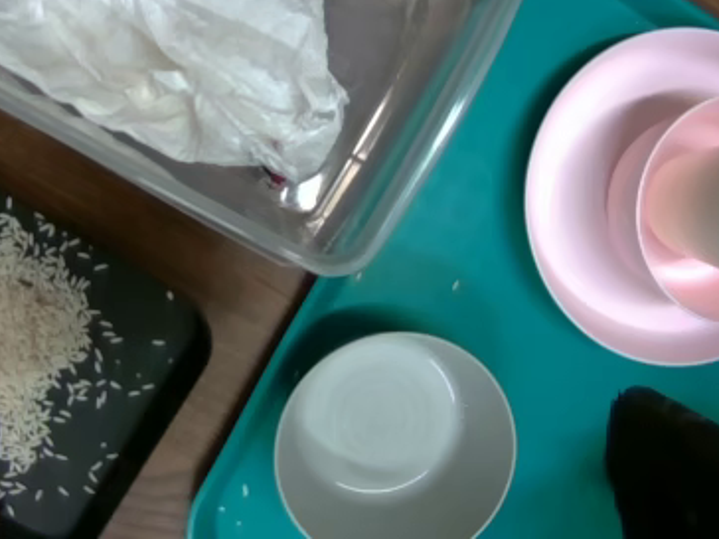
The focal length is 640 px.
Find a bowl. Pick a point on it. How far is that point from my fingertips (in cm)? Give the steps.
Where the fingertips would meet: at (298, 412), depth ≈ 9.5 cm
Bowl: at (396, 437), depth ≈ 36.0 cm
Forward = object depth − fingertip depth = 36.0 − 9.5 = 26.5 cm
Right of the fingertips ≈ 5.2 cm
Down from the fingertips ≈ 10.8 cm
Total distance = √(forward² + right² + down²) = √(26.5² + 5.2² + 10.8²) = 29.1 cm
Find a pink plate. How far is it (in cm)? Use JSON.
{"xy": [678, 66], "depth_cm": 36.2}
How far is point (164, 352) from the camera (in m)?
0.35
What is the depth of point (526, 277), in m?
0.37
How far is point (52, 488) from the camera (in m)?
0.34
